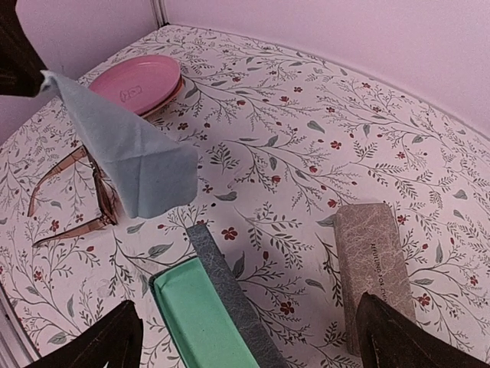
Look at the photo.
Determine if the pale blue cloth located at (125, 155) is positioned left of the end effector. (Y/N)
Y
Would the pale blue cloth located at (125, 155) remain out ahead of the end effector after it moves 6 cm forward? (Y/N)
Y
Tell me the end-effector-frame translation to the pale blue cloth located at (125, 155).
8.0 cm to the left; 3.6 cm up; 8.9 cm forward
